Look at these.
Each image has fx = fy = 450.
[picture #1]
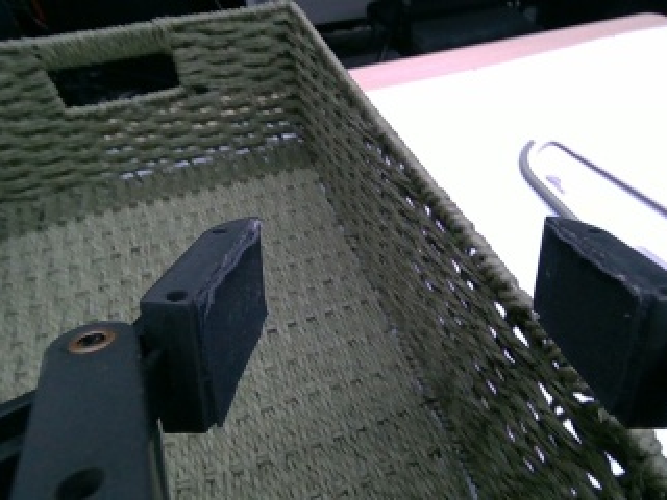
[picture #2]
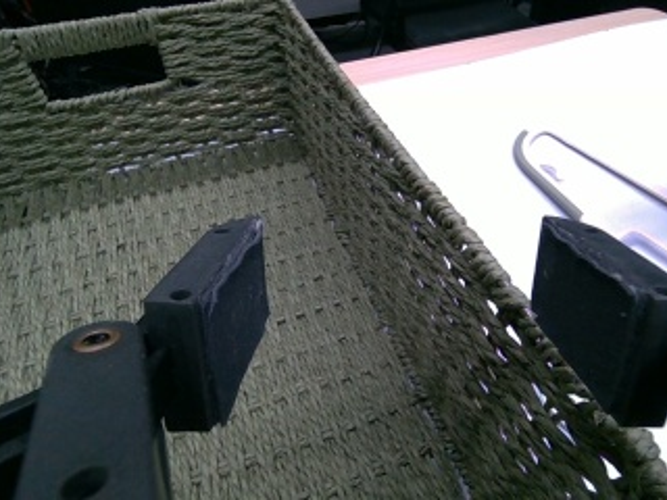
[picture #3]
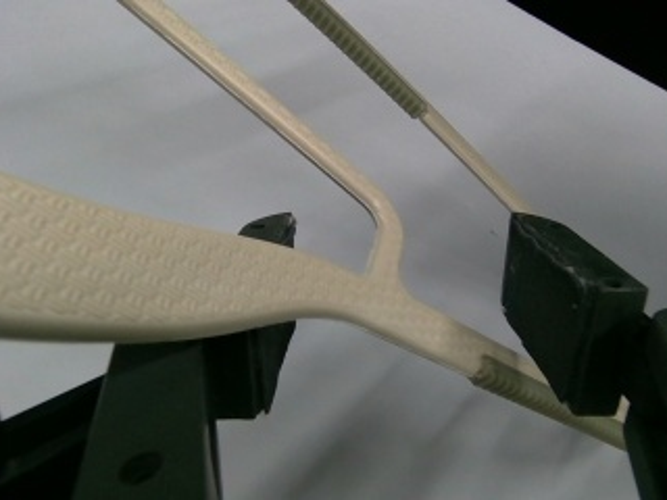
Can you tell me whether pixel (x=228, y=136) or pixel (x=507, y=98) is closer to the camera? pixel (x=228, y=136)
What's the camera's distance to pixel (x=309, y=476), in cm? 13.6 cm
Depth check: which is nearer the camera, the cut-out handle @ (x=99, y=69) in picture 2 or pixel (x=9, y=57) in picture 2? pixel (x=9, y=57) in picture 2
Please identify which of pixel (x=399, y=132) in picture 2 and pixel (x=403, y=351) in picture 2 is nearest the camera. pixel (x=403, y=351) in picture 2
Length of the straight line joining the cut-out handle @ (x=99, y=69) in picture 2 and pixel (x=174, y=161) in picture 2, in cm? 123.1 cm
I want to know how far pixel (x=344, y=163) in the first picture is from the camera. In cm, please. 28.3 cm
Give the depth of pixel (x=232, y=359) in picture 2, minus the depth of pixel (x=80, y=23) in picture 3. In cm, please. -16.4 cm
